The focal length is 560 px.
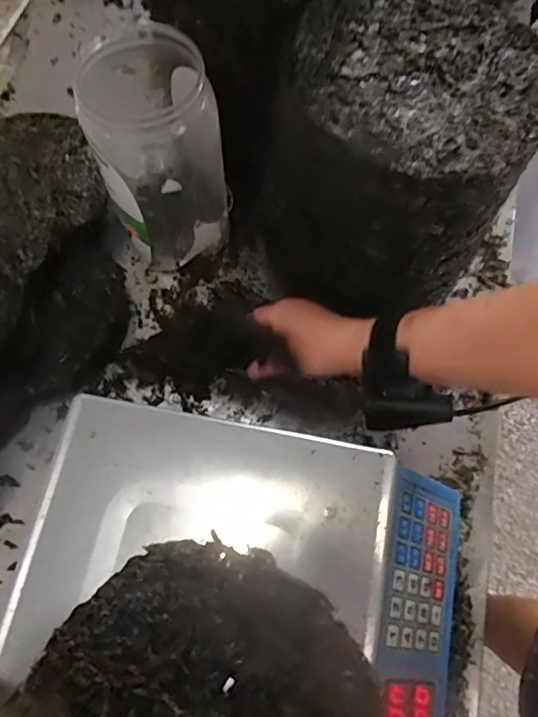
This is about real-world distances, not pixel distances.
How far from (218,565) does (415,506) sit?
15.9 centimetres

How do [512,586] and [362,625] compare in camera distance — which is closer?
[362,625]

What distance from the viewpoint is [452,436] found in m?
0.575

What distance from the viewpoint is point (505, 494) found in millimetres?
1201

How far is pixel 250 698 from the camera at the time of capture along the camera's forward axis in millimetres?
310

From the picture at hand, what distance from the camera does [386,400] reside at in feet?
1.474

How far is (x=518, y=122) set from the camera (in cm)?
41.1

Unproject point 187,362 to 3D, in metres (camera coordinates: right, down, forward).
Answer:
(-0.087, 0.004, 0.594)

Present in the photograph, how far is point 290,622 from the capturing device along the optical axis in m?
0.324

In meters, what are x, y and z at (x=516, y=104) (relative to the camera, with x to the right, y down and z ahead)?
(0.186, -0.191, 0.418)

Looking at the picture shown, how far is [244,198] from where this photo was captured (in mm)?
640

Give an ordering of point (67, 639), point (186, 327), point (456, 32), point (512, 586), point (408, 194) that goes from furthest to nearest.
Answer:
1. point (512, 586)
2. point (186, 327)
3. point (456, 32)
4. point (408, 194)
5. point (67, 639)

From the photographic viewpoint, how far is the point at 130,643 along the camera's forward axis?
319 mm

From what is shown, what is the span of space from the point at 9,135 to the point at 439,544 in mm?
649

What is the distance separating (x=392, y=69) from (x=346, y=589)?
366mm

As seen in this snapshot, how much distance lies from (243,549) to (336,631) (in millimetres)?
73

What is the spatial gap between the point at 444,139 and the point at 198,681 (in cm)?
38.4

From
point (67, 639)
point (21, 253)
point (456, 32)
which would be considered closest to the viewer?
point (67, 639)

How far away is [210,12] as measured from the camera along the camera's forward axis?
0.474 metres

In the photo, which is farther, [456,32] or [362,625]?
[456,32]

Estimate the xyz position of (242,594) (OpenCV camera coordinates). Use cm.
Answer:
(-1.6, 14.1, 33.1)

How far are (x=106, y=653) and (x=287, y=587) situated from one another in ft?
0.357

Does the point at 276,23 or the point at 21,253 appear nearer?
the point at 276,23
